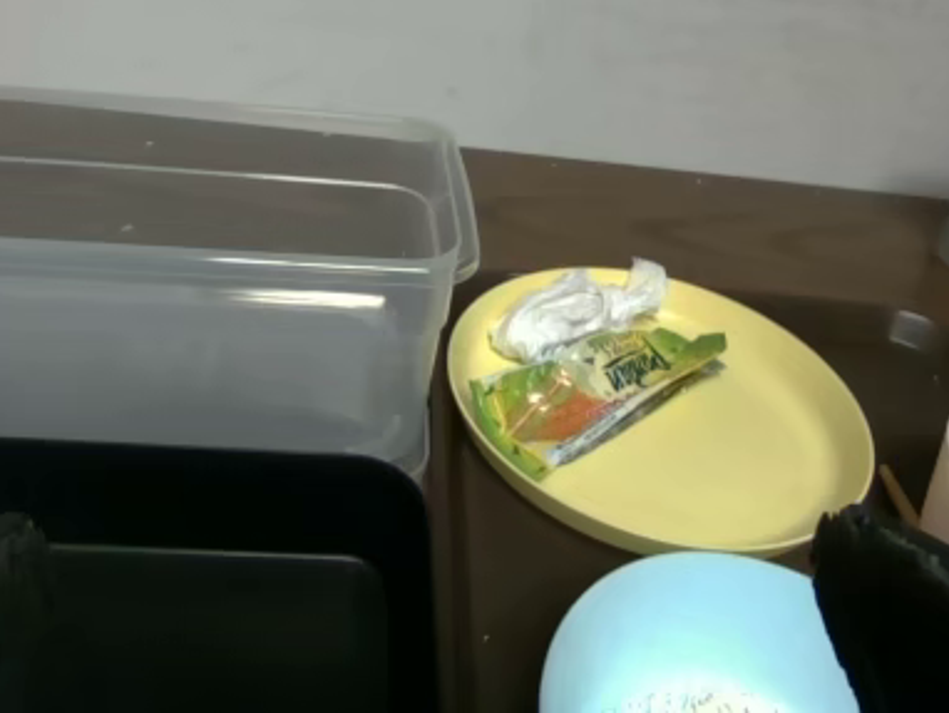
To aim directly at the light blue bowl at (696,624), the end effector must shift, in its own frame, down.
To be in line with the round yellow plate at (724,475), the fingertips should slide 5 inches to the right.
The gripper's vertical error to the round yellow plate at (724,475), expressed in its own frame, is 6 inches down.
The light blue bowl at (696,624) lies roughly 8 inches from the fingertips.
